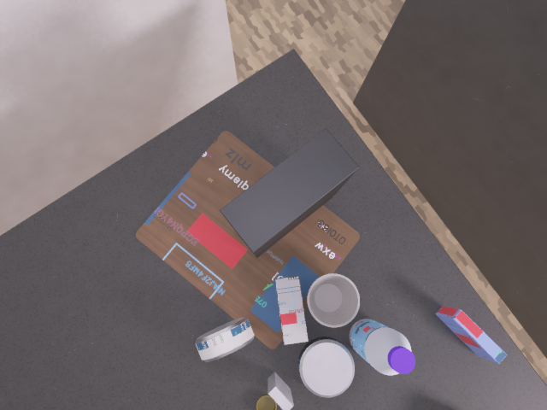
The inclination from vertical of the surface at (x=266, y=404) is 90 degrees.
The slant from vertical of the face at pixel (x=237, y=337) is 59 degrees.
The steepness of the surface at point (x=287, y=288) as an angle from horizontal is 0 degrees.
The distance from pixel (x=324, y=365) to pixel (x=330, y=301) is 10 cm.
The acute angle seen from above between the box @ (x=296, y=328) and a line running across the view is 82 degrees.
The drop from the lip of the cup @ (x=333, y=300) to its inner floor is 5 cm.
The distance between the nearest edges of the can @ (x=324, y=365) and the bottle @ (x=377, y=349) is 1 cm.
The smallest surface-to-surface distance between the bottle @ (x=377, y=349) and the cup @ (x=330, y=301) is 2 cm.
